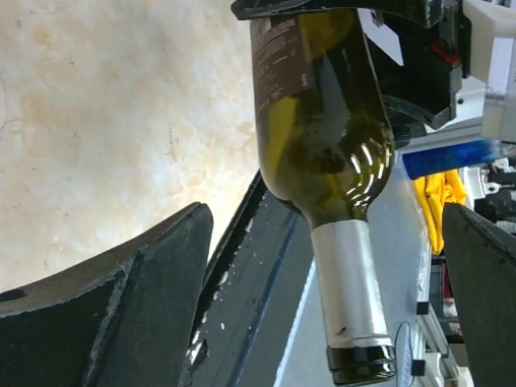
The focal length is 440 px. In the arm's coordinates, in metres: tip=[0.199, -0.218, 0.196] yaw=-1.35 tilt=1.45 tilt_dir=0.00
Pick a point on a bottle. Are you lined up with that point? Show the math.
Bottle: pixel (322, 126)
Going straight down, the gripper lands at: (20, 266)
Error right in the image ≈ 0.037 m
Error up in the image ≈ 0.057 m
Image right, in the arm's axes = (cos(yaw), sin(yaw)) = (cos(-1.35), sin(-1.35)) = (0.219, -0.976)
Image up, in the arm's axes = (-sin(yaw), cos(yaw)) = (0.976, 0.219)
Move = error right × image right + error up × image up = 0.037 × (0.219, -0.976) + 0.057 × (0.976, 0.219) = (0.064, -0.024) m
Goal = tip + move = (0.199, -0.218) + (0.064, -0.024) = (0.263, -0.242) m
Length of the move = √(0.064² + (-0.024)²) = 0.068 m
Lined up (within 0.02 m)? 0.068 ≥ 0.02, so no
